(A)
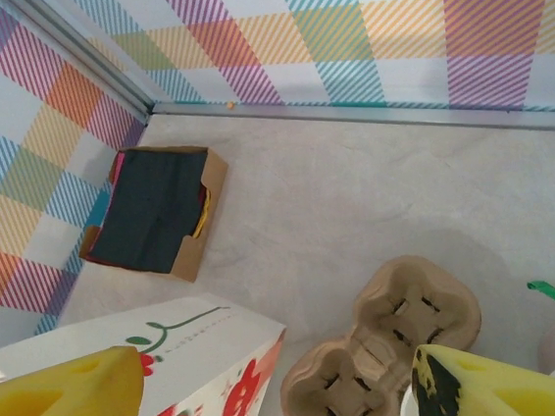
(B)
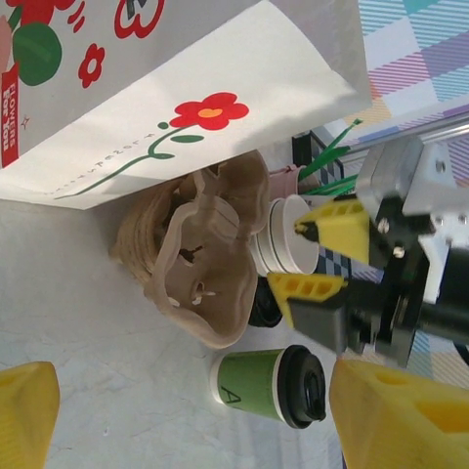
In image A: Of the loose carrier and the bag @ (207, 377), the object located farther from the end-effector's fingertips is the loose carrier.
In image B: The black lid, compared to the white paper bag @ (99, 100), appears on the right side in the image.
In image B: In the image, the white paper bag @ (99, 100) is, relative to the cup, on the left.
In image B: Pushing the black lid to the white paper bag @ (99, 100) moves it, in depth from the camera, closer
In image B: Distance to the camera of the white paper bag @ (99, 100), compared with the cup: closer.
